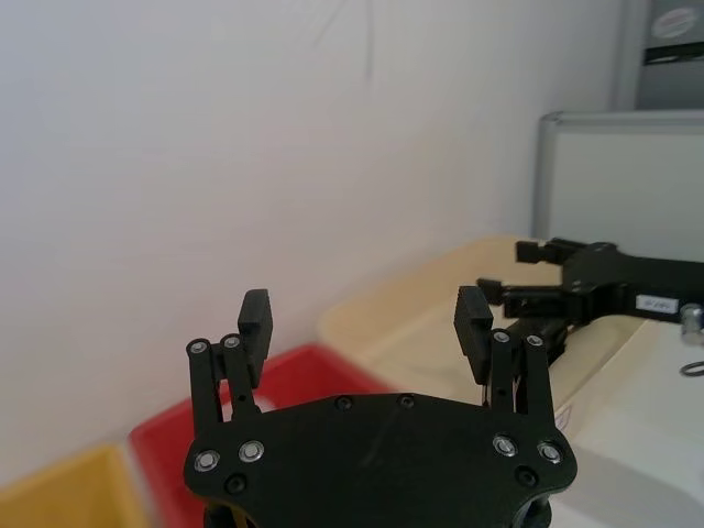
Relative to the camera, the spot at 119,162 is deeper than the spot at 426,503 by 26.2cm.
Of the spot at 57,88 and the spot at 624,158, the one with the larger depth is the spot at 624,158.
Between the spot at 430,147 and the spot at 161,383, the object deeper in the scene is the spot at 430,147.
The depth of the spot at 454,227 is 67.1cm.
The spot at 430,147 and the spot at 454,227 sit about 13.9cm from each other.
